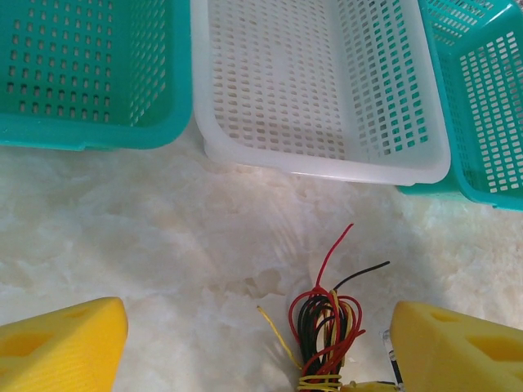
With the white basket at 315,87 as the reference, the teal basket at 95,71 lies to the left in the picture.
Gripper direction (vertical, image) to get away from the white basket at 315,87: down.
